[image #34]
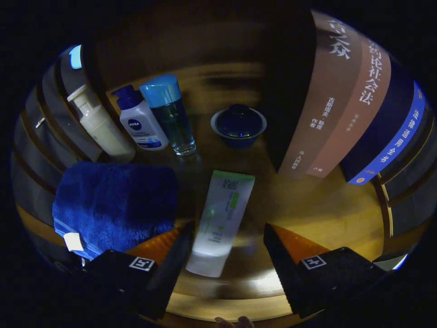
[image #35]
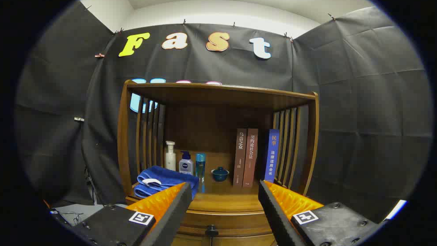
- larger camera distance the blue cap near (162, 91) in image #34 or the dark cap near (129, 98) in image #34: The dark cap.
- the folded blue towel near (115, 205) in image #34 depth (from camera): 11.8cm.
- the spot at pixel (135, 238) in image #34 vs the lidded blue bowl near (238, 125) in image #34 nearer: The spot at pixel (135, 238) in image #34.
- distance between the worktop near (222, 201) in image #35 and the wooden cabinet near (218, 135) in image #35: 37.1cm.
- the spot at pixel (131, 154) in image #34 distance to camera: 23.8cm.
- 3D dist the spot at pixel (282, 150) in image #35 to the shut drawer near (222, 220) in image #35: 37.9cm.
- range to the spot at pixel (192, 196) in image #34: 18.5cm.
